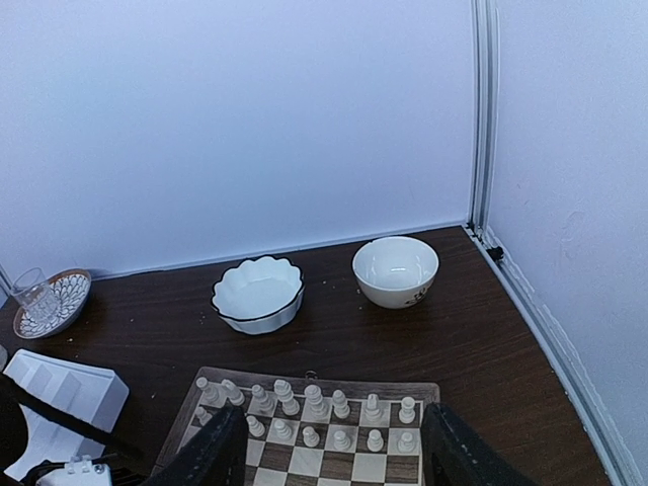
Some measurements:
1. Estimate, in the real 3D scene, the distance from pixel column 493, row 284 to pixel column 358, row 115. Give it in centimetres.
34.2
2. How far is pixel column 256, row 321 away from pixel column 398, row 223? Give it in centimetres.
34.2
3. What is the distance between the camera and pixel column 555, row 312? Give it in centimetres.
42.8
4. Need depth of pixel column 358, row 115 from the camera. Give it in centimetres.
53.7
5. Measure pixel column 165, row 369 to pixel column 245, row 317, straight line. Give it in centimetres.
14.2
